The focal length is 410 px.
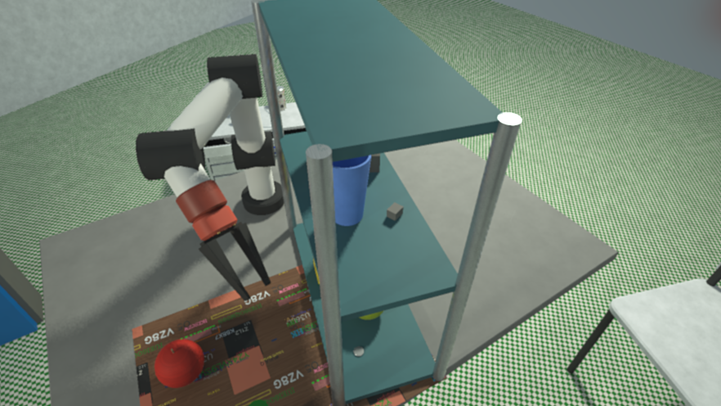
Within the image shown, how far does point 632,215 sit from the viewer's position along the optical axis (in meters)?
2.356

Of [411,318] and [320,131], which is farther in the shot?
[411,318]

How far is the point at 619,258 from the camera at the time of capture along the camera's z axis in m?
2.119

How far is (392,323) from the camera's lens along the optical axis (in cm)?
76.7

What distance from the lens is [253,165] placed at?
918 mm

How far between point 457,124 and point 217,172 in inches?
85.51

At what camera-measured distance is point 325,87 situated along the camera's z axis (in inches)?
16.38

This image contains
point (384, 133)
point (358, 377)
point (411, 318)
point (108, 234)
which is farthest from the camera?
point (108, 234)

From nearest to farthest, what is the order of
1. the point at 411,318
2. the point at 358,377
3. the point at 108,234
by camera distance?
the point at 358,377 → the point at 411,318 → the point at 108,234

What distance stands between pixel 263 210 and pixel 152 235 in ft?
0.850

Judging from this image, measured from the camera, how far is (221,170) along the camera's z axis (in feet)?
7.663

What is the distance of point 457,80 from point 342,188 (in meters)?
0.210

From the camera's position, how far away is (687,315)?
133.9 cm

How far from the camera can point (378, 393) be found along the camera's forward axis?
2.233 ft

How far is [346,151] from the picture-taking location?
341mm

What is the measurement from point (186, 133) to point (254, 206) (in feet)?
1.105

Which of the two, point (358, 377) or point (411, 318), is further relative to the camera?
point (411, 318)

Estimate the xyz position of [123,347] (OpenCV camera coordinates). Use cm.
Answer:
(-43.1, 26.2, 74.5)

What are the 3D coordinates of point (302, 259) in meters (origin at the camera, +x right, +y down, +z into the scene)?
(-0.126, 0.122, 0.881)

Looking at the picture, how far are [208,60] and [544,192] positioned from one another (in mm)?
2266

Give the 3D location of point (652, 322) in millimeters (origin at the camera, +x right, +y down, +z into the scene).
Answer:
(942, 383, 1320)

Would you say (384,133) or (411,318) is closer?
(384,133)

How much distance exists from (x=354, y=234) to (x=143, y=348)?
464 millimetres
